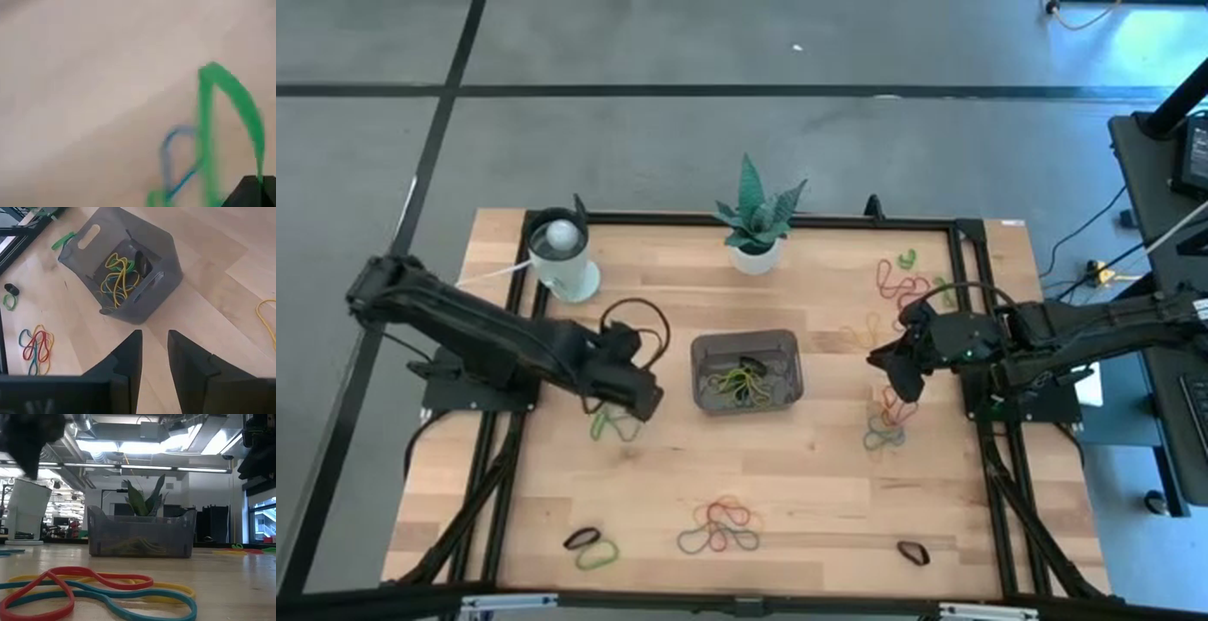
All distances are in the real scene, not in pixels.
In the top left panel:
- measured distance pixel (111, 103) to pixel (2, 128): 75 mm
- pixel (20, 29) to pixel (24, 70) straight line: 27 mm
- measured depth of pixel (2, 128): 252 mm
